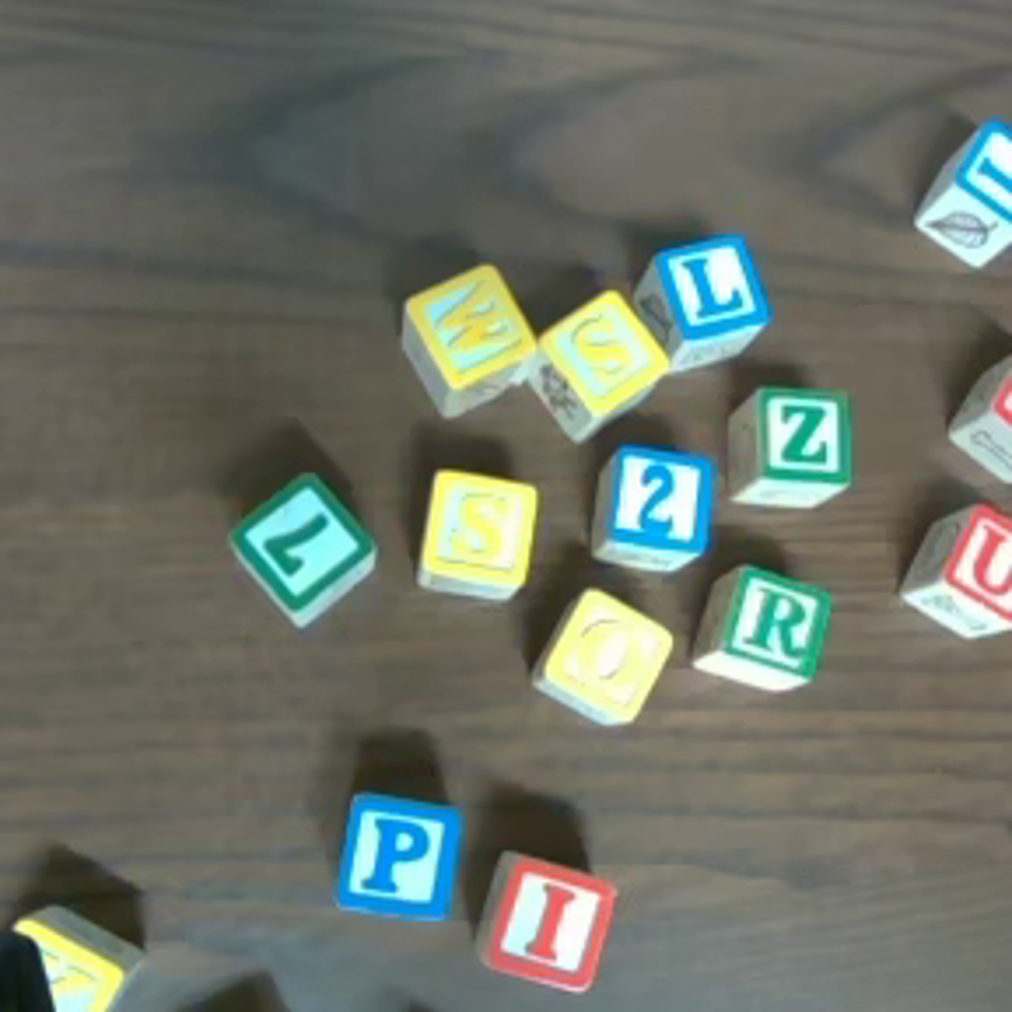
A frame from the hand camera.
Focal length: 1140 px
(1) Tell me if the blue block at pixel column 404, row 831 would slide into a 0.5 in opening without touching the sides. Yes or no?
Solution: No
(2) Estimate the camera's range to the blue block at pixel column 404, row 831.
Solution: 311 mm
